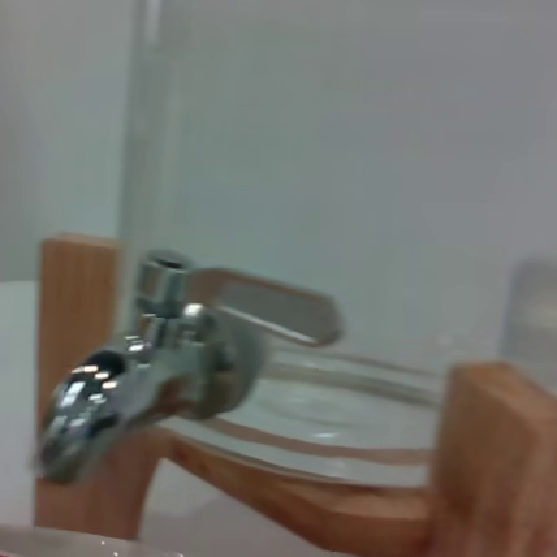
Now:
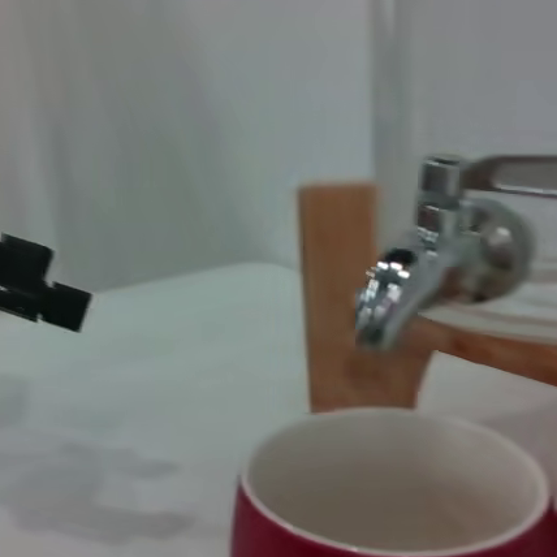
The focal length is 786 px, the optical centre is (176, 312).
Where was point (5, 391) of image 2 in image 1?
out of view
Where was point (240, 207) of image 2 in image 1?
[29, 217]
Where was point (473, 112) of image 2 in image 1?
[211, 203]
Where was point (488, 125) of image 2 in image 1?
[225, 221]
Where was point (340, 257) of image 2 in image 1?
[79, 323]
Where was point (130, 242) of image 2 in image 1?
out of view
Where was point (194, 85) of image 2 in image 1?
out of view
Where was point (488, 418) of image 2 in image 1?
hidden
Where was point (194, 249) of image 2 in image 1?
out of view
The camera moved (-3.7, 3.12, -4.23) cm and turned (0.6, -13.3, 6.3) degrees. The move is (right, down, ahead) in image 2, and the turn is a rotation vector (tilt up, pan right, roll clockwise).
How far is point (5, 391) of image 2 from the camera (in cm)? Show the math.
Match in image 1: out of view, so can't triangulate
Depth by eye ≈ 54.1 cm
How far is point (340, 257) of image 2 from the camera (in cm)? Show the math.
Match in image 1: (79, 323)
Lens distortion: small
Corrected for the turn = (79, 323) rotated by (-0.6, 13.3, -6.3) degrees = (264, 332)
Parallax in x = 264 − 340 = -76 px
Pixels from centre = 264 − 176 = 88 px
Depth = (focal length × move right − pixels from centre × move ahead) ÷ parallax = (786 × (-3.7) − 88 × (-4.23)) ÷ (-76) = (-2908.2 − (-372.24)) ÷ (-76) = -2535.96 ÷ (-76) = 33.4 cm
